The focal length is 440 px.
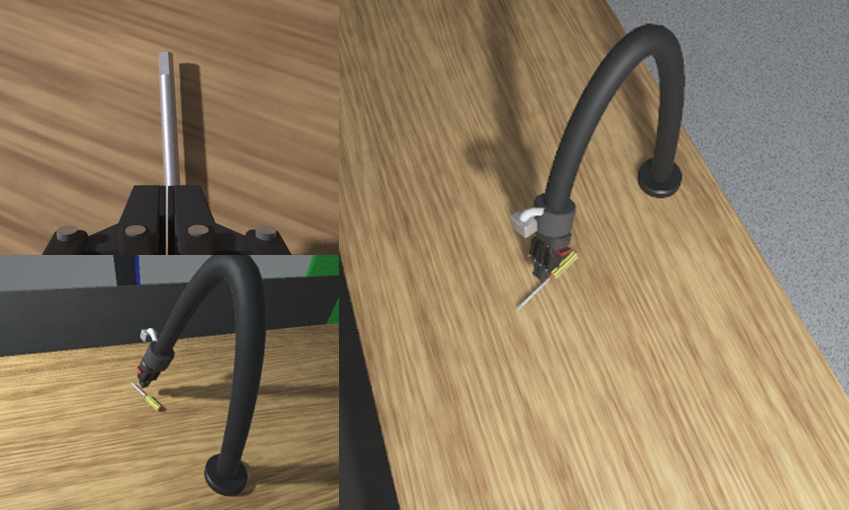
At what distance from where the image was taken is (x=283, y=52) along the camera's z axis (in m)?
0.184

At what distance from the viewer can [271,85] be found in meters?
0.182

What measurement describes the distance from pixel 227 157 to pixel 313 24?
0.066 meters

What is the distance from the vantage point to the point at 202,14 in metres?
0.193

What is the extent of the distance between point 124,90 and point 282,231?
8.7cm

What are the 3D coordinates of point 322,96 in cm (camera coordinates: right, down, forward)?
(6.2, -1.2, 17.8)

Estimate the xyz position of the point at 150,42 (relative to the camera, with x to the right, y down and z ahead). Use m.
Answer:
(-0.008, -0.037, 0.195)

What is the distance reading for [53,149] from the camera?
0.193 meters

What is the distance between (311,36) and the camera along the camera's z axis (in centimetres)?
18.3

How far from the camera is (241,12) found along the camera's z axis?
0.625 feet

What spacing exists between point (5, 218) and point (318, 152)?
0.134m

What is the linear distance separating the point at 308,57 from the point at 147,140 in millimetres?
75

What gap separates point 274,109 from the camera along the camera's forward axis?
0.592ft

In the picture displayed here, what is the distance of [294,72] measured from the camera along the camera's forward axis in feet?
0.597

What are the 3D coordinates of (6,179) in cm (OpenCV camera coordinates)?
(-7.1, 2.3, 19.4)

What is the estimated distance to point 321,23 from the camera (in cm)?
18.4

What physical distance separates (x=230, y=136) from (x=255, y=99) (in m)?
0.018
